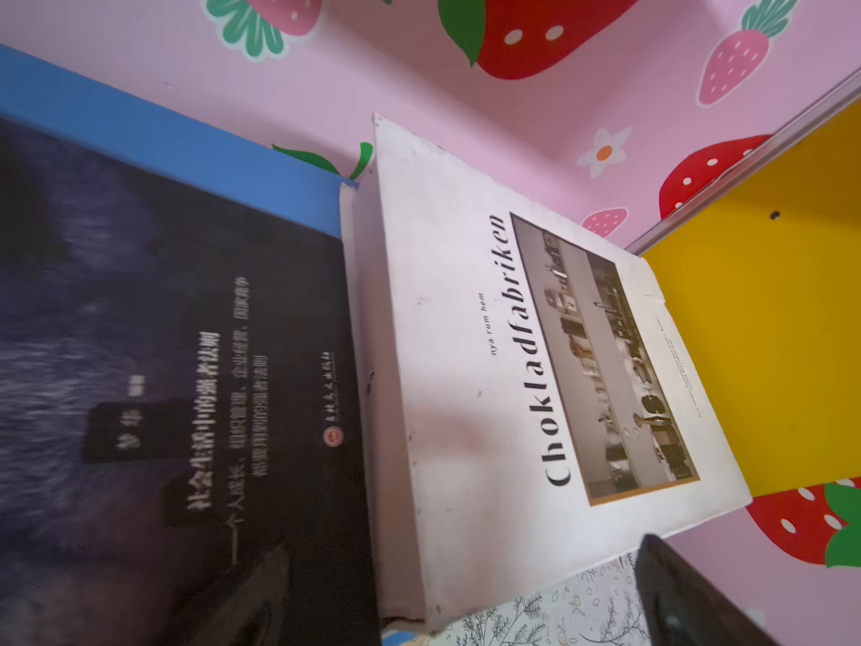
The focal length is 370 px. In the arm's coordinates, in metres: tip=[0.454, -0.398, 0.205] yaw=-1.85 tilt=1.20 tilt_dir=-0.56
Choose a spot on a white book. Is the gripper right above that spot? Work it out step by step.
White book: at (495, 370)
Where the gripper would land: (440, 563)
Offset right in the image ~ 0.020 m
Offset up in the image ~ 0.064 m
Image right, in the arm's axes = (cos(yaw), sin(yaw)) = (cos(-1.85), sin(-1.85)) = (-0.276, -0.961)
Image up, in the arm's axes = (-sin(yaw), cos(yaw)) = (0.961, -0.276)
Move = offset right * image right + offset up * image up = 0.020 * (-0.276, -0.961) + 0.064 * (0.961, -0.276) = (0.056, -0.037) m
Goal = tip + move = (0.454, -0.398) + (0.056, -0.037) = (0.510, -0.435) m
Distance to move = sqrt(0.056**2 + (-0.037)**2) = 0.067 m
Lined up (within 0.02 m)? 0.067 >= 0.02, so no
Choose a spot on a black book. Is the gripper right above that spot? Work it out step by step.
Black book: at (153, 341)
Where the gripper would land: (440, 563)
Offset right in the image ~ -0.084 m
Offset up in the image ~ 0.048 m
Image right, in the arm's axes = (cos(yaw), sin(yaw)) = (cos(-1.85), sin(-1.85)) = (-0.276, -0.961)
Image up, in the arm's axes = (-sin(yaw), cos(yaw)) = (0.961, -0.276)
Move = offset right * image right + offset up * image up = -0.084 * (-0.276, -0.961) + 0.048 * (0.961, -0.276) = (0.069, 0.067) m
Goal = tip + move = (0.454, -0.398) + (0.069, 0.067) = (0.523, -0.331) m
Distance to move = sqrt(0.069**2 + 0.067**2) = 0.096 m
Lined up (within 0.02 m)? 0.096 >= 0.02, so no
